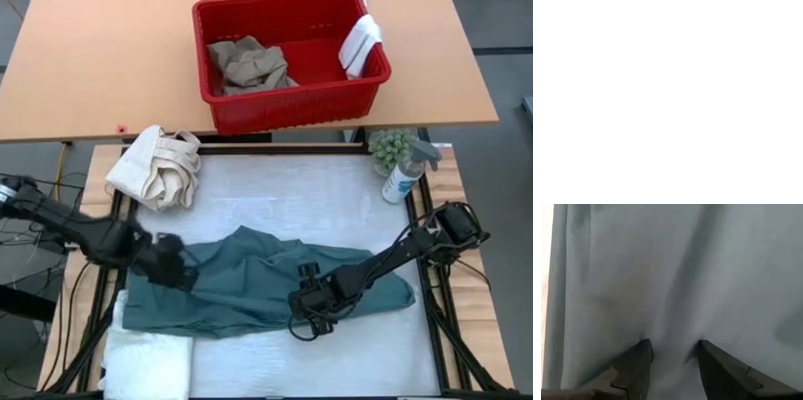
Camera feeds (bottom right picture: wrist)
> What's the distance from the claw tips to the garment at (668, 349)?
Around 3mm
